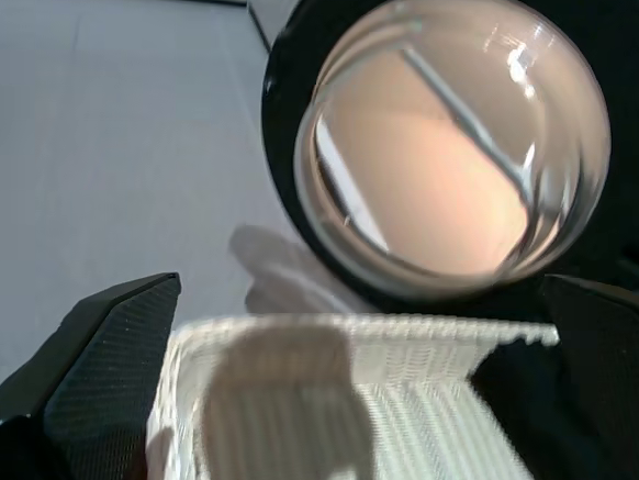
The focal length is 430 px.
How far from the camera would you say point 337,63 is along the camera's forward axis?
1.355ft

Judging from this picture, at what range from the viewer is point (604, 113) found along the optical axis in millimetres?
324

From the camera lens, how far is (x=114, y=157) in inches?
36.13

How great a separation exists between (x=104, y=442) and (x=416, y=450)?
0.314 metres

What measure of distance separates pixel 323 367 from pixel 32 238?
0.675 meters

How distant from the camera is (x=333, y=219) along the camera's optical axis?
46.2 centimetres

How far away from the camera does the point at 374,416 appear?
34.0cm

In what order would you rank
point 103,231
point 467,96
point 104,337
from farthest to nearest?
point 103,231, point 467,96, point 104,337

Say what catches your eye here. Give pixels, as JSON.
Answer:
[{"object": "glossy clear bubble door", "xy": [452, 144]}]

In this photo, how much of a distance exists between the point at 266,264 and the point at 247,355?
0.557m

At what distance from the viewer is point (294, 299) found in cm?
78.5

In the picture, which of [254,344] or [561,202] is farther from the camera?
[561,202]

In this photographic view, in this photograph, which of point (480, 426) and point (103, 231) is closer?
point (480, 426)

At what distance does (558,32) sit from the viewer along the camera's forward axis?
0.315 m

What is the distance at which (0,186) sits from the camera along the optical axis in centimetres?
79.6

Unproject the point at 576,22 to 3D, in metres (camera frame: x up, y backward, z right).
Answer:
(0.154, -0.306, 0.182)

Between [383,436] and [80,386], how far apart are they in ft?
1.012

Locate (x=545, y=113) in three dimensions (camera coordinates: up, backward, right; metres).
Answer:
(0.101, -0.345, 0.180)
